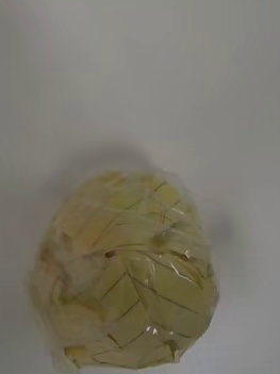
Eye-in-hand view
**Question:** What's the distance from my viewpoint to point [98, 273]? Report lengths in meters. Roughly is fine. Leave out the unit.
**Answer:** 0.12

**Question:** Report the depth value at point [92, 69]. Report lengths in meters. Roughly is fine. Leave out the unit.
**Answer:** 0.18

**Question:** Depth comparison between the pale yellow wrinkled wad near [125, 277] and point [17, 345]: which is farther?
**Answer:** point [17, 345]

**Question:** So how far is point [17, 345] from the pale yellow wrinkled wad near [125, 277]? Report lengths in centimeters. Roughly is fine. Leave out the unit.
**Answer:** 8

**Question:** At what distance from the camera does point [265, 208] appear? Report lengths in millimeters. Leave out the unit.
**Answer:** 186

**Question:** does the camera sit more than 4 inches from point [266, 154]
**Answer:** yes

